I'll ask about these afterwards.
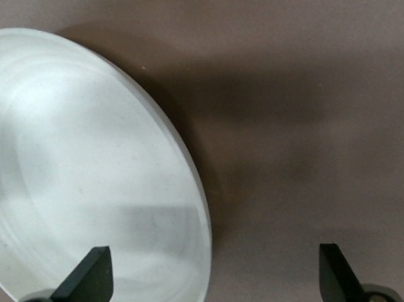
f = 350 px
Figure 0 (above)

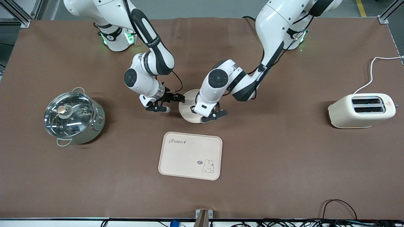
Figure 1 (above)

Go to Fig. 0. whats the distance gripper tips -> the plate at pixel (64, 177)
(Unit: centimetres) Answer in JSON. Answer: {"value_cm": 11.4}
